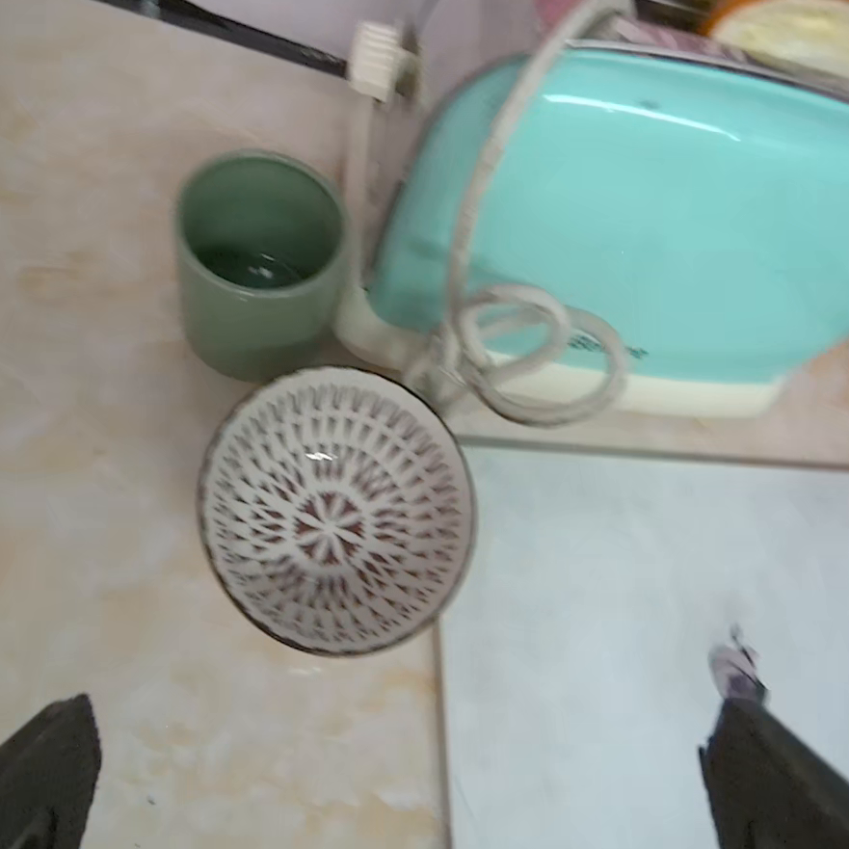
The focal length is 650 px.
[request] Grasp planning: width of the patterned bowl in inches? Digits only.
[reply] 4.4
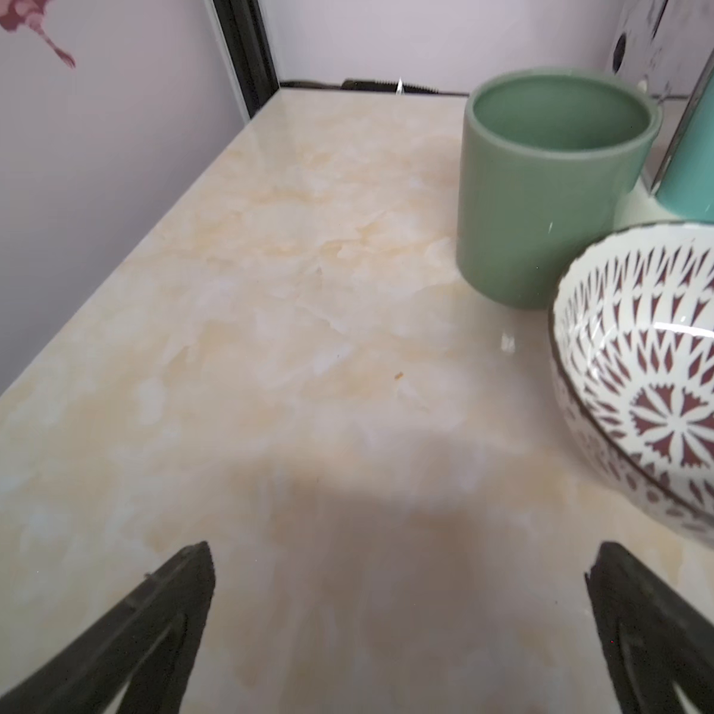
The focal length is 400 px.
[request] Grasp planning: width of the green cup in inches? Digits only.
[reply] 2.8
